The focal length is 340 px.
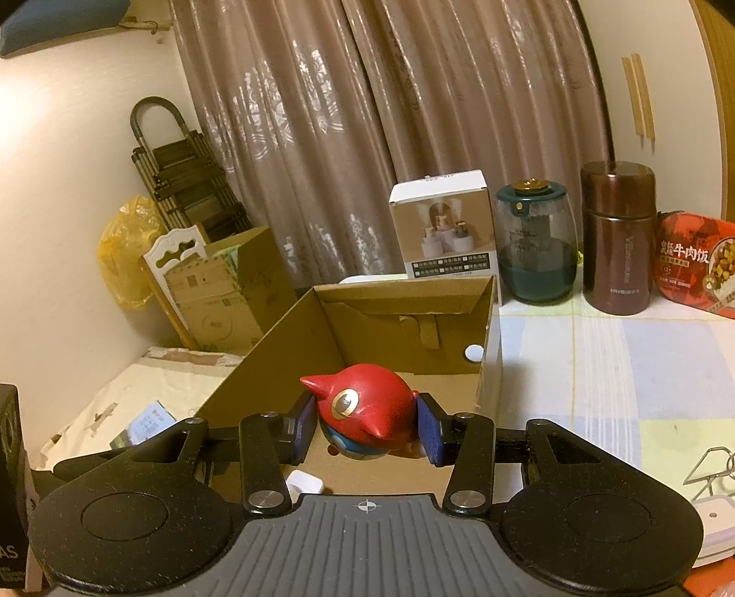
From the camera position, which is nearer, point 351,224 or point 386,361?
point 386,361

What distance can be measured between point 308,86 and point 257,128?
1.169 feet

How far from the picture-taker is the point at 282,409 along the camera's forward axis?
13.73 inches

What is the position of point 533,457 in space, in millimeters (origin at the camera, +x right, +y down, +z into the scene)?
(41, 34, 72)

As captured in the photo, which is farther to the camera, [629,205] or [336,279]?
[336,279]

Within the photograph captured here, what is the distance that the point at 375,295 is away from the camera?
1.225 ft

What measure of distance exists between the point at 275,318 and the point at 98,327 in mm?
902

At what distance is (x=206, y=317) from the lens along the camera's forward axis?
1.184m

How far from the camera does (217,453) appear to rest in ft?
0.277

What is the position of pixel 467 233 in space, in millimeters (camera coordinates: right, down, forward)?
(134, -111, 433)

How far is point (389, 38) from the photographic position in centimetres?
100.6

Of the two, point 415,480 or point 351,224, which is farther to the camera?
point 351,224

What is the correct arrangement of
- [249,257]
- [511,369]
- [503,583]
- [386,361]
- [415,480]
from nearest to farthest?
[503,583]
[415,480]
[511,369]
[386,361]
[249,257]

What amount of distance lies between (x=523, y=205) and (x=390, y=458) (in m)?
0.342

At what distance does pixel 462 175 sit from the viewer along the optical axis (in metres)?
0.453

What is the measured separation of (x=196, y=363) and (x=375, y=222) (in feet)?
3.246

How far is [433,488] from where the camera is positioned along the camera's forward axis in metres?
0.280

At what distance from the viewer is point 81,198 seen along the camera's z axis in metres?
1.088

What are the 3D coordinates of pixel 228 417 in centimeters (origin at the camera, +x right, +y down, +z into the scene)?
(-12.4, 9.1, 28.5)

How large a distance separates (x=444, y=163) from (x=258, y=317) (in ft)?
3.000

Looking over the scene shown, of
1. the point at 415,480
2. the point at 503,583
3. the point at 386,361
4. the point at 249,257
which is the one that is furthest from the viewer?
the point at 249,257

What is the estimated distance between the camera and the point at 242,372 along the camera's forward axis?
0.305 m

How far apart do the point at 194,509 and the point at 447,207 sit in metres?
0.432
